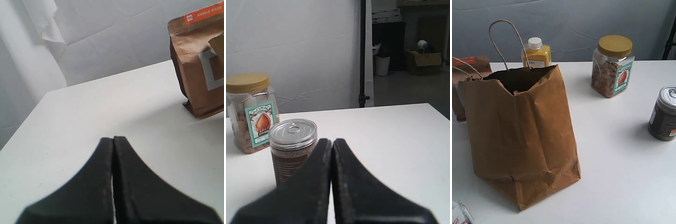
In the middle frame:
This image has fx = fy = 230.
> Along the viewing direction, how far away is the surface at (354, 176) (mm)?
about 79 millimetres
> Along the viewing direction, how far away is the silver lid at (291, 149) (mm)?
about 339 millimetres
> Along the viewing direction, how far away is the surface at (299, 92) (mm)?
about 988 millimetres
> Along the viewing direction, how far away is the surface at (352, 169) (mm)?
about 85 millimetres
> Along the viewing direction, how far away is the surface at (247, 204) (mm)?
about 396 millimetres
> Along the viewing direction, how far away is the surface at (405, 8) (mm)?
about 3741 millimetres
